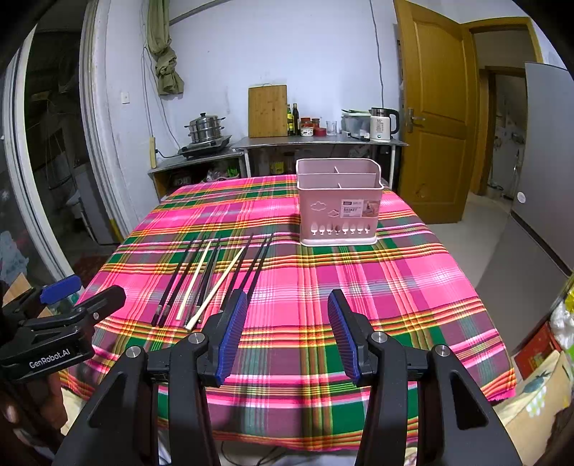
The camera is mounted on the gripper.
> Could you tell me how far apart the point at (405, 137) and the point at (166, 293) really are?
Somewhere around 1.673 m.
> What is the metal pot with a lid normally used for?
Cooking food
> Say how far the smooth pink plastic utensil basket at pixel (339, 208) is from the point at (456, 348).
Around 0.287 m.
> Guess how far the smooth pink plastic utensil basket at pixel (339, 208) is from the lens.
0.363 m, roughly.
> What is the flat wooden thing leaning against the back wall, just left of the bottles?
A cutting board
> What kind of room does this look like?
It looks like a kitchen with a cloth-covered table in the middle.
